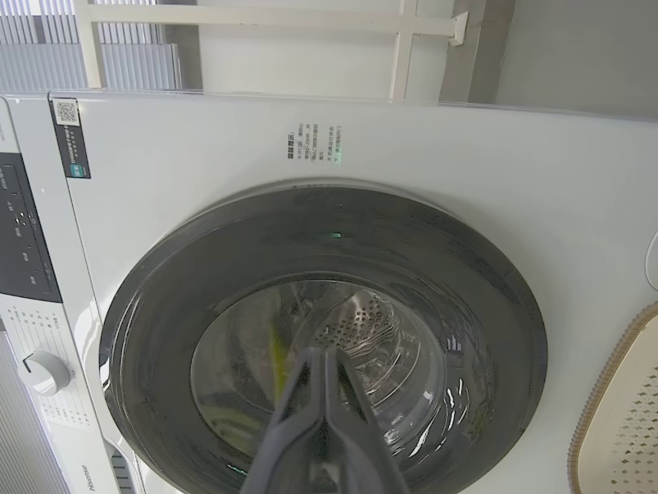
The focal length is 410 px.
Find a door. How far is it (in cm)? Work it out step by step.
Location: (492, 343)
Endpoints: (101, 348), (545, 343)
Size in pixels = sqrt((545 - 101)^2 + (348 - 343)^2) = 444 px
Physical size: about 41.9 cm
Depth = focal length * physical size / size in pixels = 410 * 41.9 / 444 = 38.7 cm
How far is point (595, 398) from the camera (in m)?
0.44
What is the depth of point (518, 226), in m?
0.37
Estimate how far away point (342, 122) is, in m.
0.33
